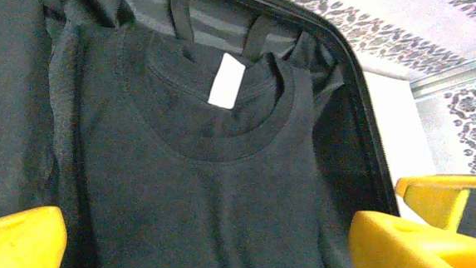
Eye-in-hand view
[request] Down or up: in the picture, where is the black T-shirt at (193, 187) compared with the white label?
[reply] Down.
[request] Considering the location of the black T-shirt at (193, 187), what displacement along the camera's left/right, up/down and forward/back would the black shirt at (218, 204) need to reach it?
[reply] Left by 2.0 cm, up by 1.5 cm, back by 0.6 cm.
